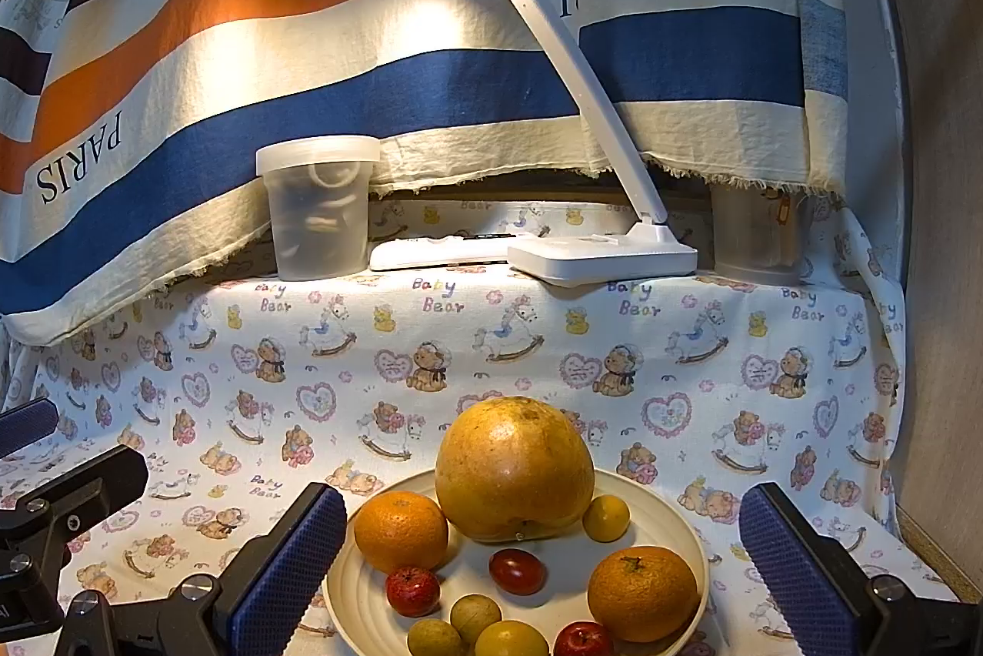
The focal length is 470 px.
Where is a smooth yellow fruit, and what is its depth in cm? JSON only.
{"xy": [512, 654], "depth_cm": 15.4}
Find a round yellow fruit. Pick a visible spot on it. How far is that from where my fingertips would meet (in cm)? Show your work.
Where the fingertips would meet: at (548, 479), depth ~ 12.9 cm
Round yellow fruit: at (512, 473), depth ~ 21.4 cm
Forward = object depth - fingertip depth = 21.4 - 12.9 = 8.5 cm
Right of the fingertips ~ -1.6 cm
Down from the fingertips ~ 2.1 cm
Straight-line distance = sqrt(forward**2 + right**2 + down**2) = sqrt(8.5**2 + (-1.6)**2 + 2.1**2) = 8.9 cm
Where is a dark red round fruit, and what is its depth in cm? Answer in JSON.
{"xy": [516, 570], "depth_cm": 21.2}
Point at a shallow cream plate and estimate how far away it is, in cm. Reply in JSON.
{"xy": [367, 623], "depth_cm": 18.5}
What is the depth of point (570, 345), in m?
0.316
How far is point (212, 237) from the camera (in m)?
0.292
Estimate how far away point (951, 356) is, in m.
0.238
